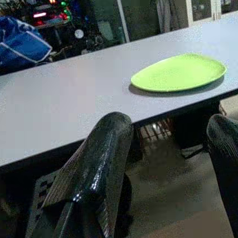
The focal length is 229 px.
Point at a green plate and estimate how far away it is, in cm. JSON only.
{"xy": [179, 72], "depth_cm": 53.9}
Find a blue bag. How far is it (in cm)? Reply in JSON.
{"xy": [12, 46], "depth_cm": 98.1}
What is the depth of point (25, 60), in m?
1.006
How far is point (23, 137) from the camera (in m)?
0.407
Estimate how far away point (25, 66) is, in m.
1.017
